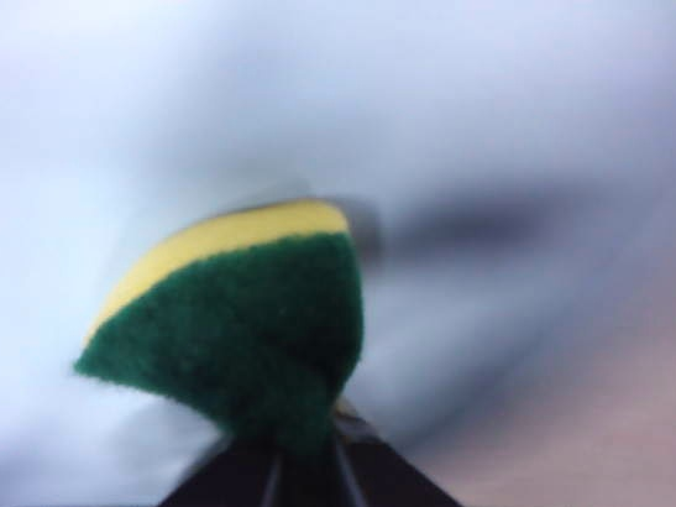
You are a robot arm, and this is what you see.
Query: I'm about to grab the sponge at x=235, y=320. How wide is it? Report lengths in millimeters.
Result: 57
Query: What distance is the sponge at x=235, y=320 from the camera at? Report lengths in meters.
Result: 0.126
